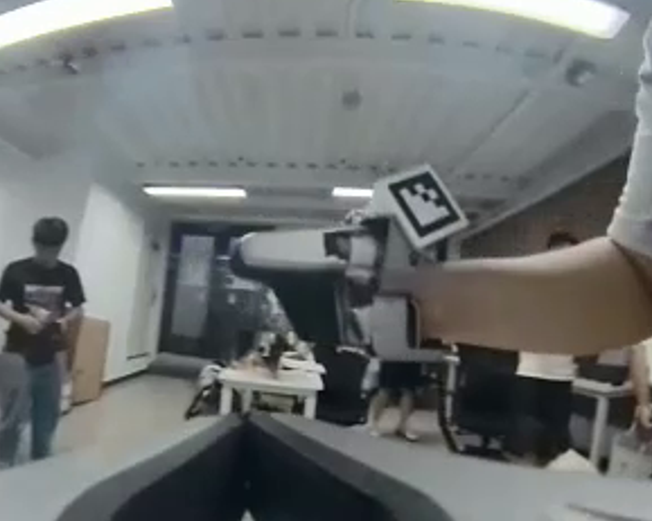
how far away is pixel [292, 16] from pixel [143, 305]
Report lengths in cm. 425.2
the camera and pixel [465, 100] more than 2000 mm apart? yes
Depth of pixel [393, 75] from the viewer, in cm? 241.8
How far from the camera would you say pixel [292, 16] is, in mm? 1811
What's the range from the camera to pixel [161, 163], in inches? 147.3
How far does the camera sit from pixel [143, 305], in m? 4.463
